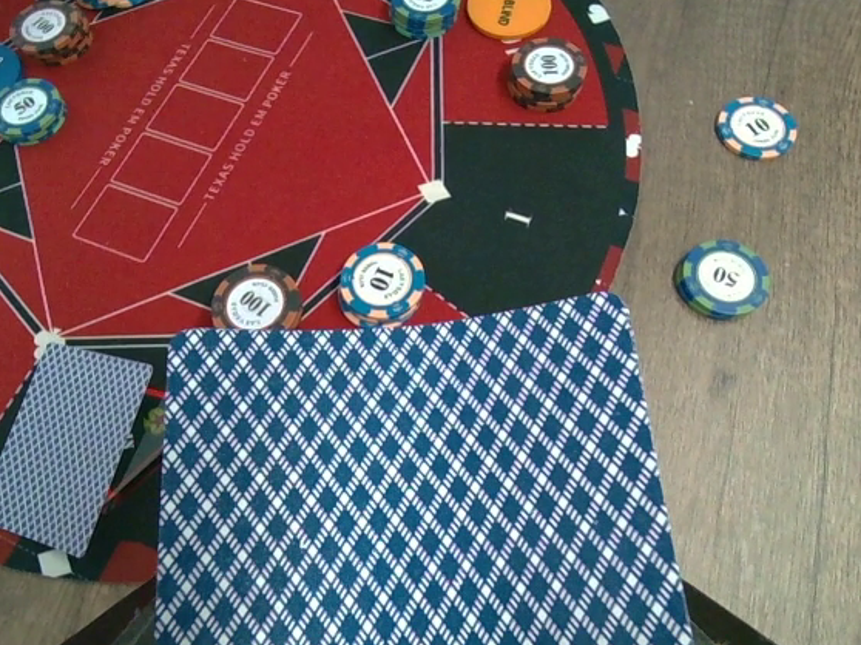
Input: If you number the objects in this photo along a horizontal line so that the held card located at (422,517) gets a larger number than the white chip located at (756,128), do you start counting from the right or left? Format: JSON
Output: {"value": "right"}
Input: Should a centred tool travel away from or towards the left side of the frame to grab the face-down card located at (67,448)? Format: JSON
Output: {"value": "towards"}
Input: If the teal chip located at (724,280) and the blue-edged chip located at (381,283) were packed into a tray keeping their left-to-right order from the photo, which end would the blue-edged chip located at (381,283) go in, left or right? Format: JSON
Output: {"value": "left"}
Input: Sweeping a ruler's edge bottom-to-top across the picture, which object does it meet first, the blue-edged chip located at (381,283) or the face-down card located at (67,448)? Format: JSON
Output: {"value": "the face-down card"}
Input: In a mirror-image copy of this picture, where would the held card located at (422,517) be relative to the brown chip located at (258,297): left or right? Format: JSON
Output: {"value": "left"}
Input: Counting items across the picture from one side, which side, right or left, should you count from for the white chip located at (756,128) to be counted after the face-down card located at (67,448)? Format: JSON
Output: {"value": "left"}
